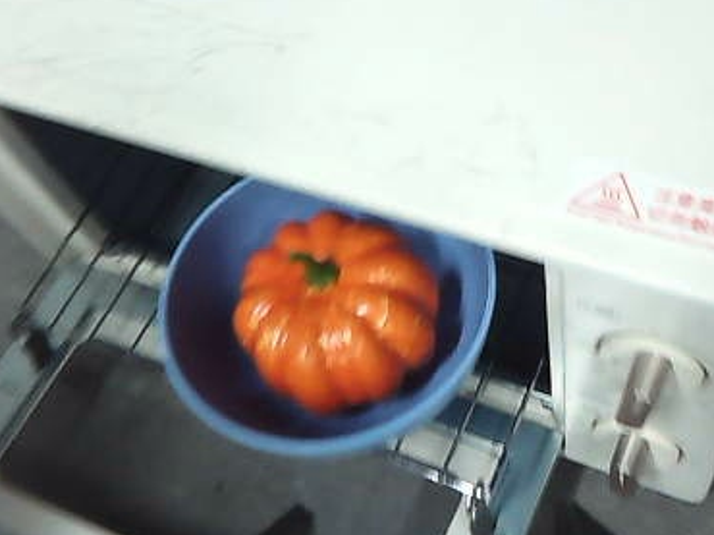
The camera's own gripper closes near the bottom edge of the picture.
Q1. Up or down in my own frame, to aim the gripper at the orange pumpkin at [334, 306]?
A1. down

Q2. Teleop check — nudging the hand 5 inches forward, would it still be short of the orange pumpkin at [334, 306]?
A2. Yes.

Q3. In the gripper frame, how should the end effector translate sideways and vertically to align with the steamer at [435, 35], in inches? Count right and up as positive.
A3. 0.1, 2.2

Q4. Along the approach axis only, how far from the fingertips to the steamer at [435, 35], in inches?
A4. 7.9

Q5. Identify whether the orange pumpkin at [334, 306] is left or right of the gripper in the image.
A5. left

